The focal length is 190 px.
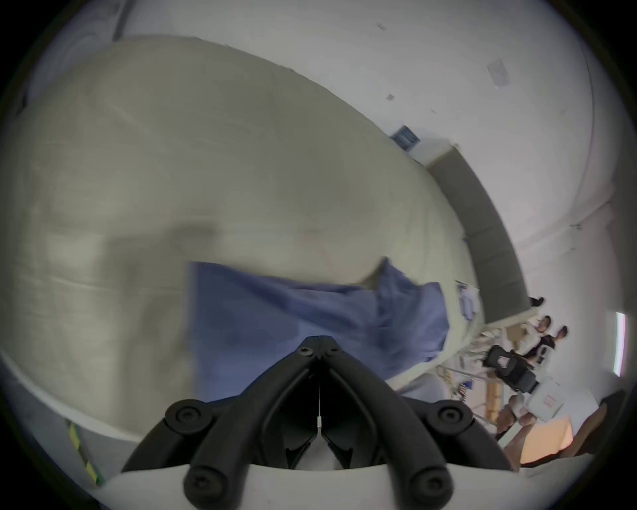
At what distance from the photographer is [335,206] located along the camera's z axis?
319mm

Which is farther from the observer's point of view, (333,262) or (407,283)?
(407,283)

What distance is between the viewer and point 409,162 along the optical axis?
82.2 cm

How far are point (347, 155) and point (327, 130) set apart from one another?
0.344 ft

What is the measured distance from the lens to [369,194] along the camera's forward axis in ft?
1.335

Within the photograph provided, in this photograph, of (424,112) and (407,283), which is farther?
(424,112)

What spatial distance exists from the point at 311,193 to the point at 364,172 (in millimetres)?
224

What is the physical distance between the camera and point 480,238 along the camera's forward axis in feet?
2.725

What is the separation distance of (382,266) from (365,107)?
1.014 metres

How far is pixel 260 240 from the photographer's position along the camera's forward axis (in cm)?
21.8

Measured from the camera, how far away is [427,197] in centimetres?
70.7

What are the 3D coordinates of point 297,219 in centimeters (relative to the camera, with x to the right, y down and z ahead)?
(-2.9, -5.0, 26.1)

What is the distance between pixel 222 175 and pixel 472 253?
1212 mm

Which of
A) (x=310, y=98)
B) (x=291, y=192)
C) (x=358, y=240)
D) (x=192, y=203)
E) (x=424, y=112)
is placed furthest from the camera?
(x=424, y=112)

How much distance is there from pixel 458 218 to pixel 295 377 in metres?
1.297

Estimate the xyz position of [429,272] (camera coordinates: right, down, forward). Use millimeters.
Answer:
(287, 44, 433)

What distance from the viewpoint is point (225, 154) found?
236 millimetres

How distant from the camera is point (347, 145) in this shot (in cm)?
46.7

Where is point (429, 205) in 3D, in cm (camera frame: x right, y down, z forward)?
(45.2, -20.4, 66.7)

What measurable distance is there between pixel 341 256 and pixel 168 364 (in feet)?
0.834

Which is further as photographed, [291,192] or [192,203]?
[291,192]

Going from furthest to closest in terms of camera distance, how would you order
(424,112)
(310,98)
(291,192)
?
(424,112) > (310,98) > (291,192)

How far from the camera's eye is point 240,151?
0.826ft
